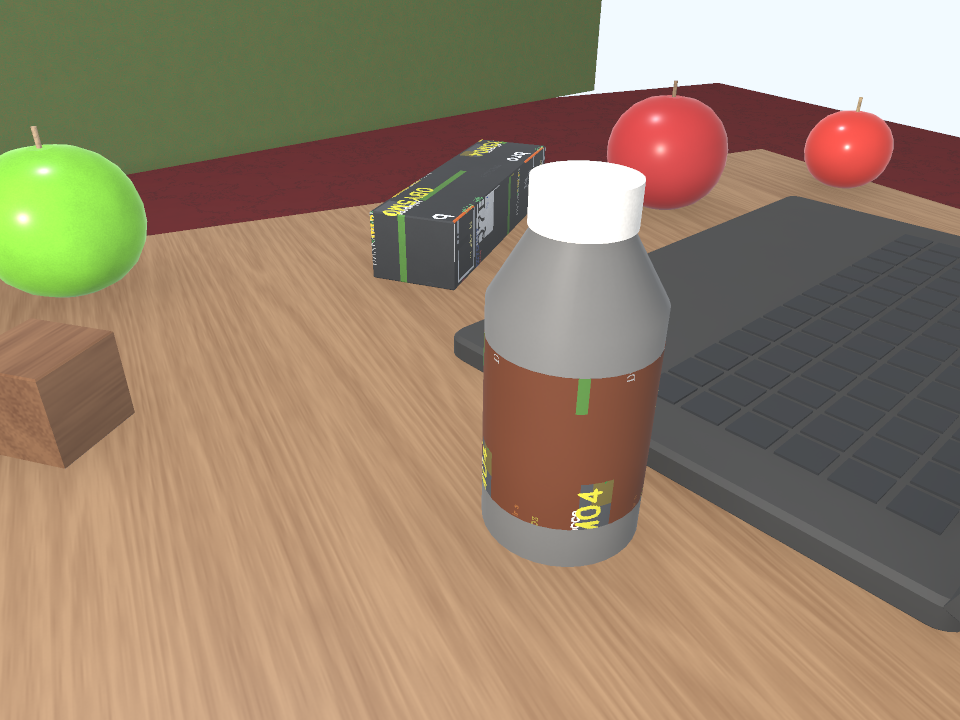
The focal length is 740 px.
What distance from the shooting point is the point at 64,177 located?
1.137 feet

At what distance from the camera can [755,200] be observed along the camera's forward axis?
1.779 ft

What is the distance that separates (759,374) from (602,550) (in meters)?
0.12

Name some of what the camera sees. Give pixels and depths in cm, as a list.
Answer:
- bottle [572,369]: 19.0 cm

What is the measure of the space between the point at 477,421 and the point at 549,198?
5.03 inches

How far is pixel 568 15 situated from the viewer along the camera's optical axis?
5122mm

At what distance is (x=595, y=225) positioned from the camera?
0.597 feet

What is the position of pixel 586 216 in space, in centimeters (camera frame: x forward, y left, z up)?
(18.1, -2.6, 3.5)

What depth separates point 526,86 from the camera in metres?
5.10

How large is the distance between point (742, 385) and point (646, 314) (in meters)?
0.12

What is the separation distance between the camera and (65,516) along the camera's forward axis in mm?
242

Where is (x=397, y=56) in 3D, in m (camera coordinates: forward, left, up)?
(4.304, 0.482, 1.772)

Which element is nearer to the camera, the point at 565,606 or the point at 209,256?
the point at 565,606

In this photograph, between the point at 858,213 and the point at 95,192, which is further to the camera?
the point at 858,213

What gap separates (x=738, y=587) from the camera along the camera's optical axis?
21.8 centimetres

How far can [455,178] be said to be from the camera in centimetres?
44.7

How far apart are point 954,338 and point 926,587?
0.558 feet

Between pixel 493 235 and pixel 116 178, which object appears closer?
pixel 116 178
